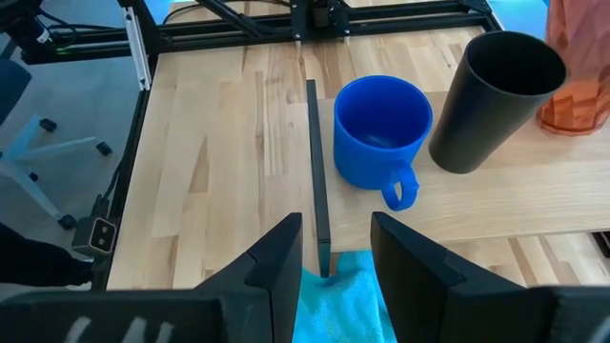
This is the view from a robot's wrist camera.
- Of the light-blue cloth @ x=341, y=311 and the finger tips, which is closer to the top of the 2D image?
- The finger tips.
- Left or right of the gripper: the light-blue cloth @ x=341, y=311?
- Right.
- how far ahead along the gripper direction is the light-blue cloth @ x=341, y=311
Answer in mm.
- Approx. 199 mm.
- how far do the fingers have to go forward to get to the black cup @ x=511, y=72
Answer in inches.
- Approx. 7.7 in.
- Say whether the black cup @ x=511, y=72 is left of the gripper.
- No.
